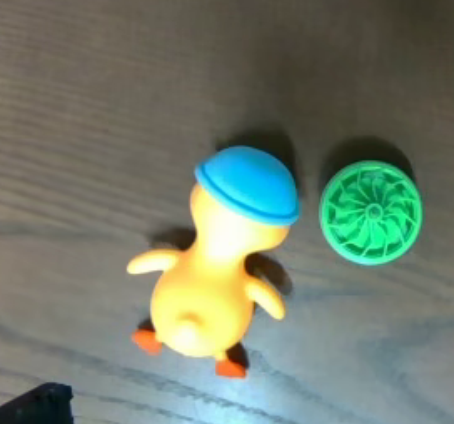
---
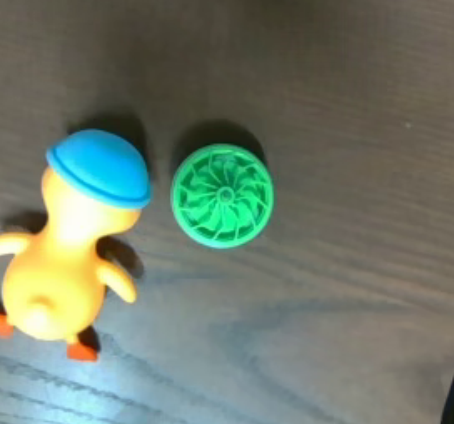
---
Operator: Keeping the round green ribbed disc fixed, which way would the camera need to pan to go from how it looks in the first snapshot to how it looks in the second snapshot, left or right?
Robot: Right.
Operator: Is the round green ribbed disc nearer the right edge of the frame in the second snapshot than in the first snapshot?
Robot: No.
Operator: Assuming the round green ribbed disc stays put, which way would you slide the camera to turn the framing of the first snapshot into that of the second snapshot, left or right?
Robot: Right.
